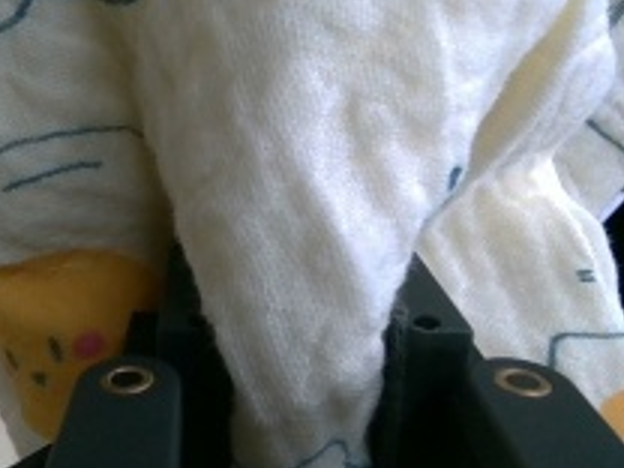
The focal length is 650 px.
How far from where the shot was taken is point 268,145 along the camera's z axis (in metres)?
0.076

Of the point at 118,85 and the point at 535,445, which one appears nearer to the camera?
the point at 535,445

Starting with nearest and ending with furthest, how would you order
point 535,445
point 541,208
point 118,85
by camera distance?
1. point 535,445
2. point 118,85
3. point 541,208

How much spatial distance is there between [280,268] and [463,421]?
27 millimetres

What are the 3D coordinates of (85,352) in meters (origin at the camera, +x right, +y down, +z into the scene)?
(-0.034, 0.018, 0.093)

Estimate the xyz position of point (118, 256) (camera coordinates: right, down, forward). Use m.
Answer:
(-0.029, 0.003, 0.096)

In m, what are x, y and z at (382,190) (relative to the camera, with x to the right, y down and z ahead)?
(0.008, -0.005, 0.080)

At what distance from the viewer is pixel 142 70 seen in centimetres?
8.3

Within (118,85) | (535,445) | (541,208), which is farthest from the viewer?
(541,208)

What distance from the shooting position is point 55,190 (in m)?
0.087

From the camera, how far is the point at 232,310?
7.7 cm

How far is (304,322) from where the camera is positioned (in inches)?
3.00

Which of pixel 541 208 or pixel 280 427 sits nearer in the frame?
pixel 280 427

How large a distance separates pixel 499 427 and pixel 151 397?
36 mm

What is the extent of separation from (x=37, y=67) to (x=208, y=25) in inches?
1.00

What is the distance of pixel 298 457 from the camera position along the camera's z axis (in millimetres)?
80

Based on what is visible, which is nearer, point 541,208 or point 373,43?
point 373,43

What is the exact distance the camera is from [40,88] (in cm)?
8.4

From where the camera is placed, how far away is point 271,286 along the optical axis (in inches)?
2.98

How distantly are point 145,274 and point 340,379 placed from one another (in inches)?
1.47

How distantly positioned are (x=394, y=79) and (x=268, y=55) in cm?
1.6

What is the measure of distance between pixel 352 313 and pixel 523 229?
0.190 feet

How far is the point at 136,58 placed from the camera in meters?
0.084
